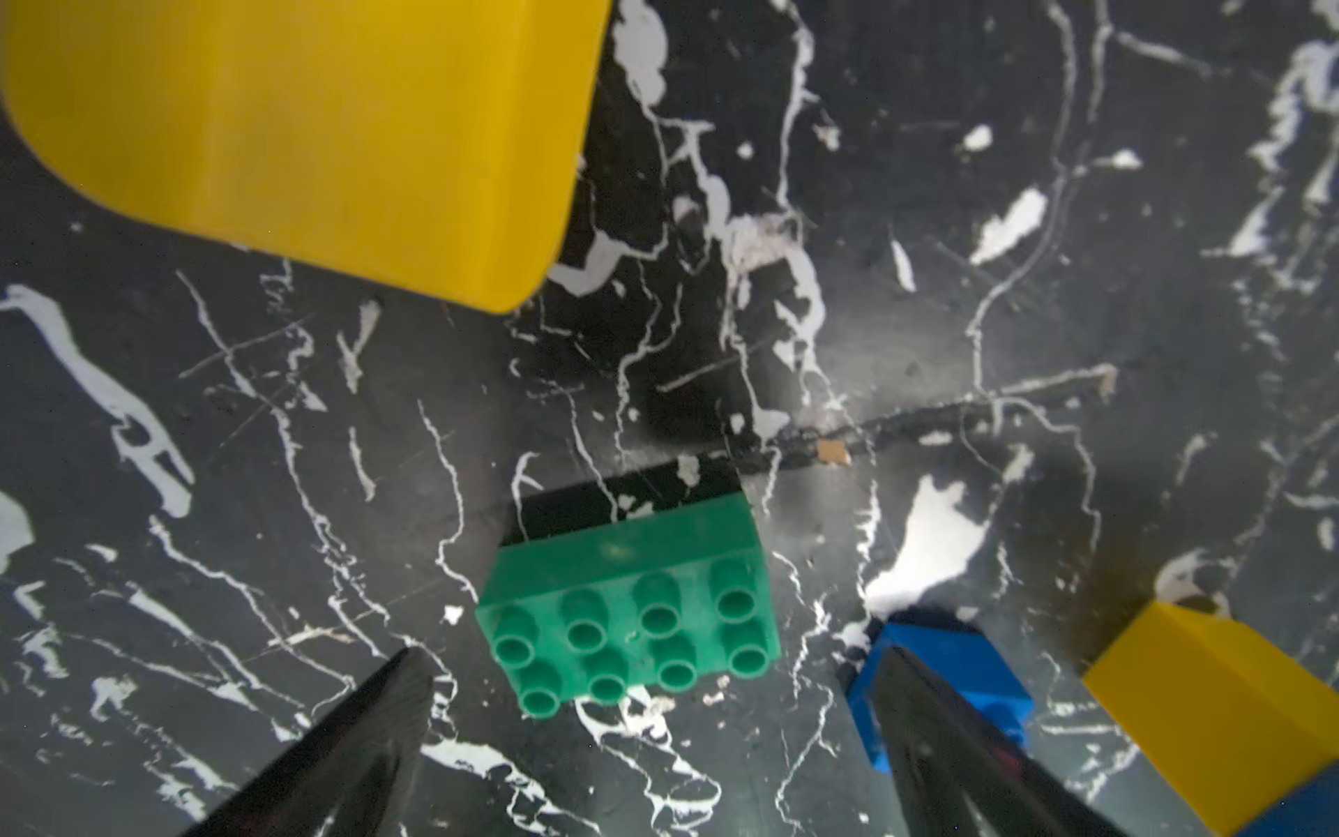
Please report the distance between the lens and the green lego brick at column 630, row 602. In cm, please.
It's 9.9 centimetres away.
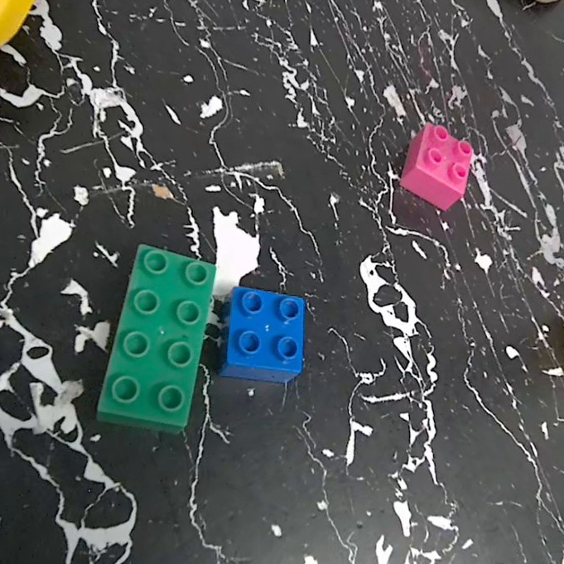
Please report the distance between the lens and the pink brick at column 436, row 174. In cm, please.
It's 29.7 centimetres away.
